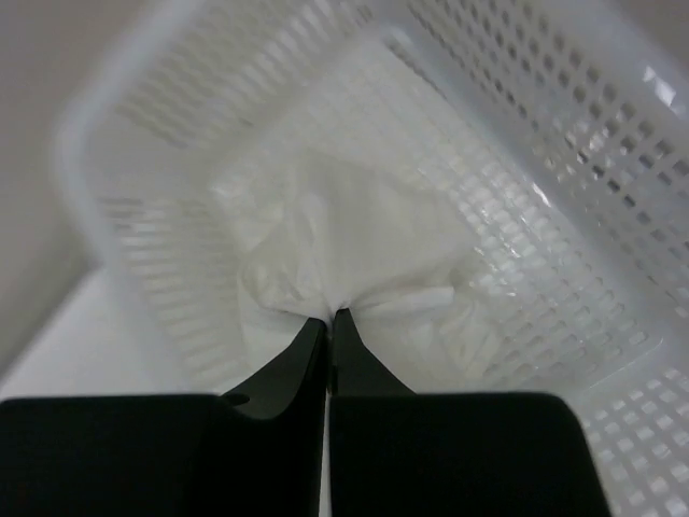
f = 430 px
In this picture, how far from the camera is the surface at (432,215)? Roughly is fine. 0.28 metres
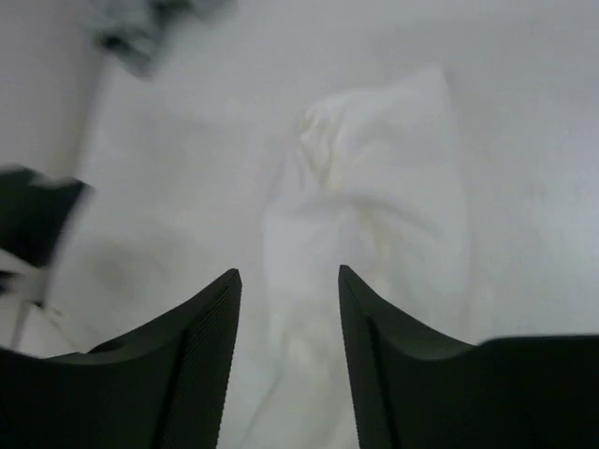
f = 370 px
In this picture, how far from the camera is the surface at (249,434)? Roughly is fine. 0.33 metres
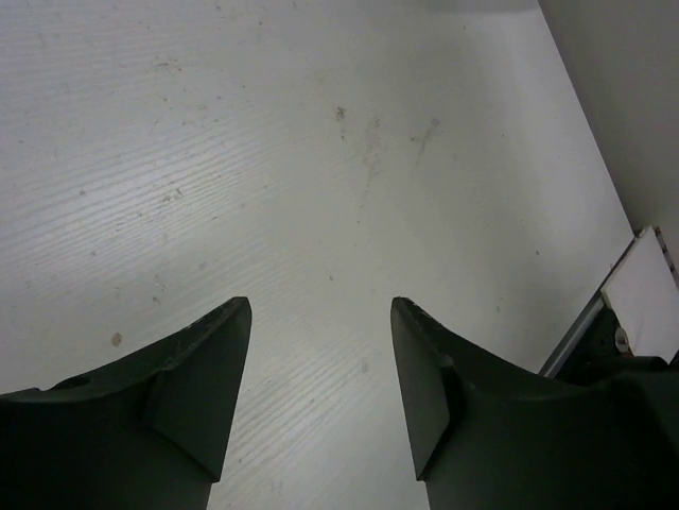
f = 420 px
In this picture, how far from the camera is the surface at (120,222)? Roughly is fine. 0.20 metres
